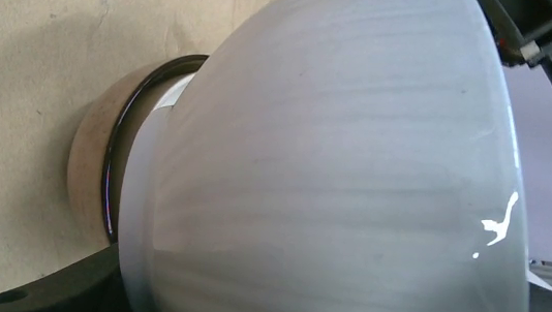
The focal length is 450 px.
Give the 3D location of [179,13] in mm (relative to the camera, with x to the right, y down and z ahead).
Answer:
(-67, -100, 312)

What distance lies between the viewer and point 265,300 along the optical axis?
2.51 inches

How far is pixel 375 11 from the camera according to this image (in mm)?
73

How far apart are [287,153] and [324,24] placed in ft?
0.080

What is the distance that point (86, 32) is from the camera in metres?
0.256

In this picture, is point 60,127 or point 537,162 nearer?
point 60,127

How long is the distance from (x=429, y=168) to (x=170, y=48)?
276 mm

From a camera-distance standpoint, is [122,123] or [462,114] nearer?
[462,114]

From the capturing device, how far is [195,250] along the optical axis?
7.2 centimetres

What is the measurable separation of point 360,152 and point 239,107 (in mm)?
22

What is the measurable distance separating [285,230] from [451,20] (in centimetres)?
4.2

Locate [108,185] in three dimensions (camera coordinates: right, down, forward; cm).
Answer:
(-7.2, 1.2, 19.9)

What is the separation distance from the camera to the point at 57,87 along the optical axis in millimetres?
245

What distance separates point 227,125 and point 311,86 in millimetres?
15

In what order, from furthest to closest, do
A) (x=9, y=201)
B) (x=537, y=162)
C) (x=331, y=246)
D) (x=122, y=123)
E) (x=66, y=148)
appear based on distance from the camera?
(x=537, y=162)
(x=66, y=148)
(x=9, y=201)
(x=122, y=123)
(x=331, y=246)

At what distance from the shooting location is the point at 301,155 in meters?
0.064

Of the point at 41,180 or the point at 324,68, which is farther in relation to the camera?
the point at 41,180

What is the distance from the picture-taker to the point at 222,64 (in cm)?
8.1

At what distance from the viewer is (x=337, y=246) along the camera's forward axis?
6.0 centimetres

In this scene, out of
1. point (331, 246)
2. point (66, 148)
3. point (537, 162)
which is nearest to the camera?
point (331, 246)

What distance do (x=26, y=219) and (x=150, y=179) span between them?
0.189 m

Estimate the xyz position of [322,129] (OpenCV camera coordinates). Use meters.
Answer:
(0.007, -0.004, 0.065)

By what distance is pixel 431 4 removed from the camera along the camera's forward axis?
0.233ft
